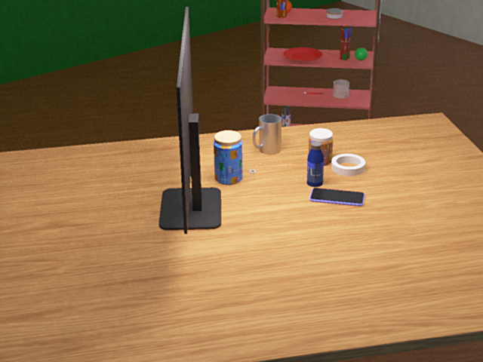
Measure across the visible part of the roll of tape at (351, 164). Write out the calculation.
True span ≈ 9.5 cm
Opposite edges: (332, 163), (364, 166)
Span in the image = √((364 - 332)² + (166 - 163)²) = 32 px
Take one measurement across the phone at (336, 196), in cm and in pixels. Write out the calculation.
True span ≈ 15.2 cm
Opposite edges: (310, 194), (364, 199)
Span in the image = √((364 - 310)² + (199 - 194)²) = 54 px
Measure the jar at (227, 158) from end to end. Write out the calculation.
True span ≈ 15.7 cm
Opposite edges: (227, 130), (228, 184)
Span in the image = √((228 - 227)² + (184 - 130)²) = 54 px
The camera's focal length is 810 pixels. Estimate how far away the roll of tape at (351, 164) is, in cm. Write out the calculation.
Depth = focal length × true span / span in the image = 810 × 9.5 / 32 = 240.5 cm
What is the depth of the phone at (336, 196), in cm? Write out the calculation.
Depth = focal length × true span / span in the image = 810 × 15.2 / 54 = 228.0 cm
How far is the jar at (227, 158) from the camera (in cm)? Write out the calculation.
Depth = focal length × true span / span in the image = 810 × 15.7 / 54 = 235.5 cm
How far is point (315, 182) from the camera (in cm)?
235.6
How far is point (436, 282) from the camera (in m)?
1.942
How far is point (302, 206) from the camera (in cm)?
226.7
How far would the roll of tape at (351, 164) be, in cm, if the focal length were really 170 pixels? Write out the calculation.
Depth = focal length × true span / span in the image = 170 × 9.5 / 32 = 50.5 cm
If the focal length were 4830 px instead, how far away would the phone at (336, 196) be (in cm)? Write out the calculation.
Depth = focal length × true span / span in the image = 4830 × 15.2 / 54 = 1359.6 cm
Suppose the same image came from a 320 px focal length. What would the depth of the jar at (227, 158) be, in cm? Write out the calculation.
Depth = focal length × true span / span in the image = 320 × 15.7 / 54 = 93.0 cm
